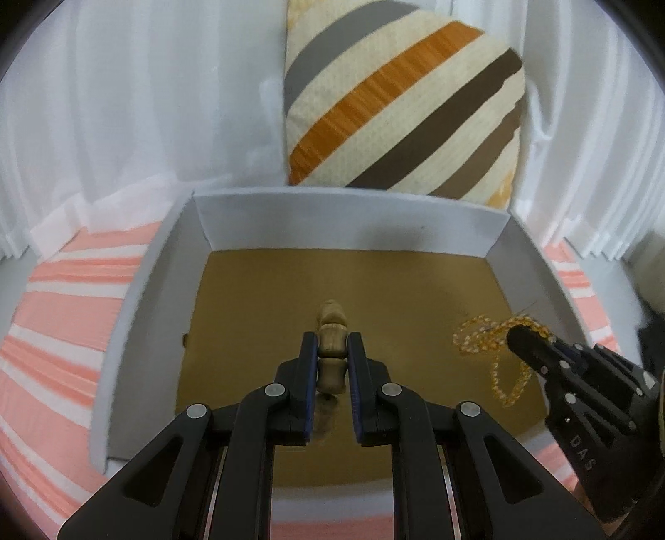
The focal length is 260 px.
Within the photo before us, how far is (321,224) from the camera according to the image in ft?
1.07

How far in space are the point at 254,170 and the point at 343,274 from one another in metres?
0.20

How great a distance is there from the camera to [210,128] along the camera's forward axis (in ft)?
0.88

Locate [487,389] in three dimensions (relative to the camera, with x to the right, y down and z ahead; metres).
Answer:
(0.184, 0.134, 0.239)

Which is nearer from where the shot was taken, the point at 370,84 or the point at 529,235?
the point at 370,84

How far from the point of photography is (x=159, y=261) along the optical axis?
0.666ft

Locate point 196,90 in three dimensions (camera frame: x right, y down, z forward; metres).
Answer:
(-0.166, -0.229, 0.225)

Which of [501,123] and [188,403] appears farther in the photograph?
[501,123]

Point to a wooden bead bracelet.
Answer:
(331, 361)

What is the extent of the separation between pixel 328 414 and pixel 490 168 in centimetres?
37.5

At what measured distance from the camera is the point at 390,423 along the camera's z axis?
0.218 feet

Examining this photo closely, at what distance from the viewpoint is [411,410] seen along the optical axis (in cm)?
6.7

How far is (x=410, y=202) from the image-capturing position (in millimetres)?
305

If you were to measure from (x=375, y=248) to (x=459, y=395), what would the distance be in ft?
0.75

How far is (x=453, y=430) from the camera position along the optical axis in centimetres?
6.2

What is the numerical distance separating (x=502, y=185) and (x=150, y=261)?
18.56 inches

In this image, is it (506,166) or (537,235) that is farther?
(537,235)

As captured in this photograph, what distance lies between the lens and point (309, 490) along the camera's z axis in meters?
0.17
